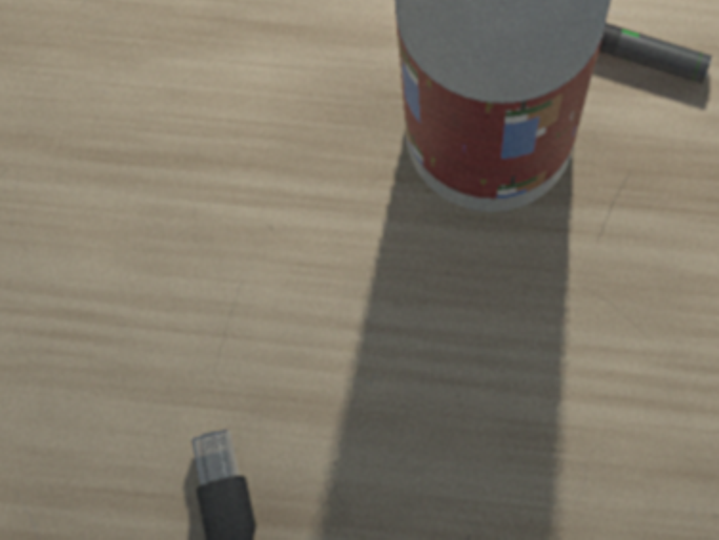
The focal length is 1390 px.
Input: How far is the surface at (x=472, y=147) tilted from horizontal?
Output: Approximately 90°
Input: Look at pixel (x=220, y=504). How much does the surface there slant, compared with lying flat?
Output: Approximately 2°
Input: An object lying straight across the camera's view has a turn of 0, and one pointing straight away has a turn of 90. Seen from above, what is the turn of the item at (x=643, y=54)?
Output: Approximately 20°
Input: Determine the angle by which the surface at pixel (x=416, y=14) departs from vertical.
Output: Approximately 25°
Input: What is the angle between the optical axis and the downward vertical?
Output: Approximately 14°
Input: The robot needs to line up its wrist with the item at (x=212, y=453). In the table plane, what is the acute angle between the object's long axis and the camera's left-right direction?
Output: Approximately 76°
